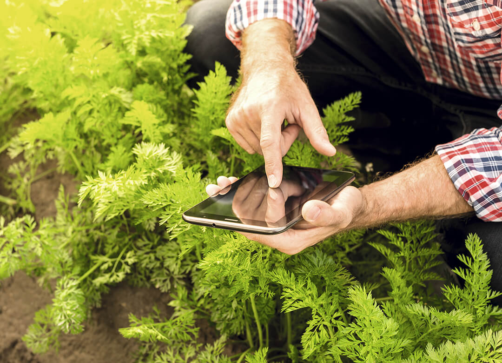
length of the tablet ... 0.200 metres.
